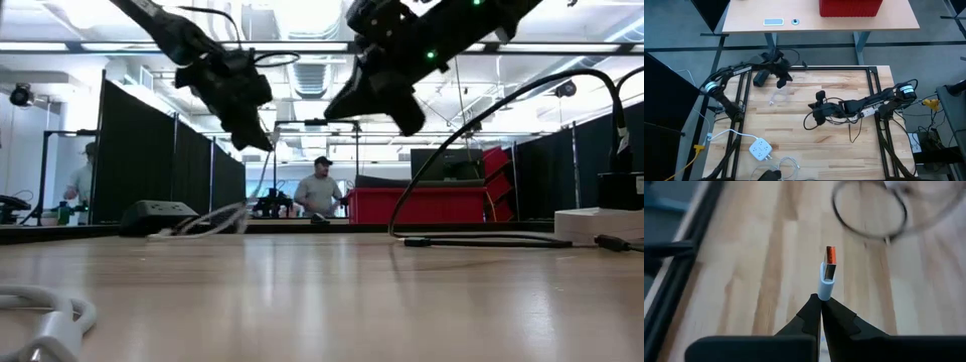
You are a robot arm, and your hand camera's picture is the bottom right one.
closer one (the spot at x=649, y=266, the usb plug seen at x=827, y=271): The usb plug seen at x=827, y=271.
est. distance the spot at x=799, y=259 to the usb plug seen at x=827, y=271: 7.9 in.
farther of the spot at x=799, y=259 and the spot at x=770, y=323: The spot at x=799, y=259.
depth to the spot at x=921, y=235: 14.3 in.
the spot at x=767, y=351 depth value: 1.4 in.
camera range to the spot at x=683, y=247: 8.8 in.
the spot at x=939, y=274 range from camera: 13.0 in.
